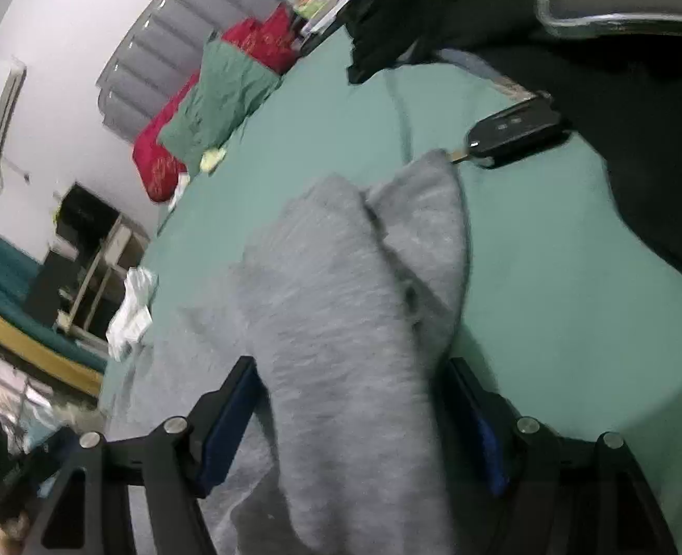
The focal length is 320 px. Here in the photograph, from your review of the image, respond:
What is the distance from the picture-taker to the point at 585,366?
0.328ft

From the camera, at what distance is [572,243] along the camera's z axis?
0.12 m

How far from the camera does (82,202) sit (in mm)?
1503

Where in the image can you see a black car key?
(510, 135)

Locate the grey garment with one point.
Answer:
(344, 322)

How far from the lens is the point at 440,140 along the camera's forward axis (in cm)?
22.4

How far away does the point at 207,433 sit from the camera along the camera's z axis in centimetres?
7.4

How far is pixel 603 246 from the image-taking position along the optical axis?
0.366 ft

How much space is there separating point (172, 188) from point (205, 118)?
0.50 metres

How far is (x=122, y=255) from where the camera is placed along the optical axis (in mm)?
1847

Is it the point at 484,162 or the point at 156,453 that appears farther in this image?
the point at 484,162

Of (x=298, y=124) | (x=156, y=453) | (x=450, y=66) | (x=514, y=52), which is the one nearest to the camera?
(x=156, y=453)

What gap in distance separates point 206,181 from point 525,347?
0.98 m

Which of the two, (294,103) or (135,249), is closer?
(294,103)

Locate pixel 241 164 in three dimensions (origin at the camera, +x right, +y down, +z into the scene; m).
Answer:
(-0.226, -0.253, 0.658)

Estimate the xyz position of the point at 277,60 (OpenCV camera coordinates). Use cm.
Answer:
(-25.4, -84.1, 100.9)

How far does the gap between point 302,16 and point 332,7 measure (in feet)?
0.44

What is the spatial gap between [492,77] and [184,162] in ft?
4.52

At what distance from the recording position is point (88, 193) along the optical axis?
1.55 meters
